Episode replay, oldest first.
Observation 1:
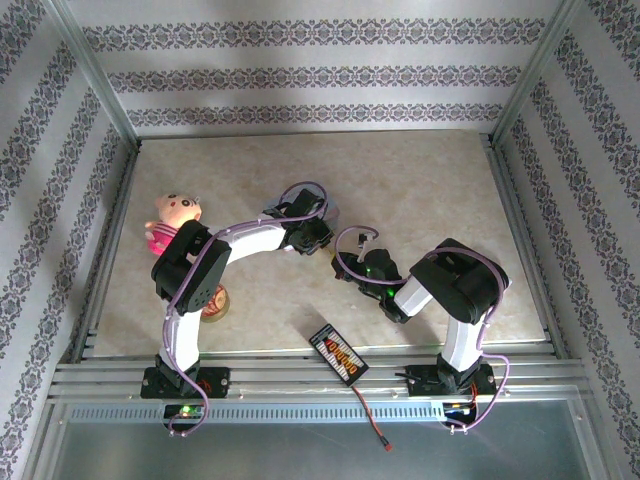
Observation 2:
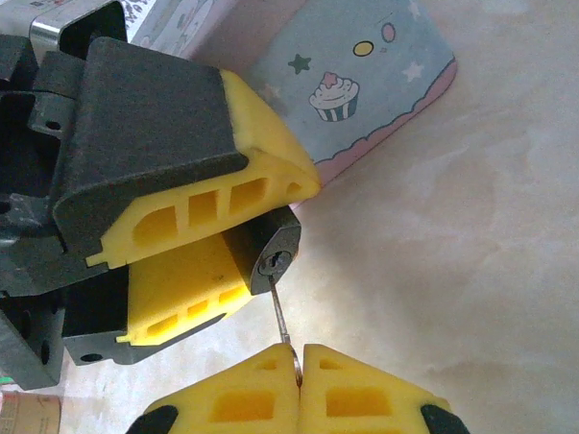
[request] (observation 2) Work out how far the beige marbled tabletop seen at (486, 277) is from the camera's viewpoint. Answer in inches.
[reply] Looks like 3.9 inches.
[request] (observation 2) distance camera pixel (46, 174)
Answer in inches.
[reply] Looks like 3.3 inches.
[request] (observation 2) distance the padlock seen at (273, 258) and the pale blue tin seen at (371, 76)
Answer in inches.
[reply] Looks like 2.6 inches.
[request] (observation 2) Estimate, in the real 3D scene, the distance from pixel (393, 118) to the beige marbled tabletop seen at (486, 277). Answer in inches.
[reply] Around 2.6 inches, point to point.
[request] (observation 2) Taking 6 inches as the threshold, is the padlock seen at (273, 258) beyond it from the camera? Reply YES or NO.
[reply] NO
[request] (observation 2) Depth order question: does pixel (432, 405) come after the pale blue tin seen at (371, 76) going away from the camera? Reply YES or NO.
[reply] NO
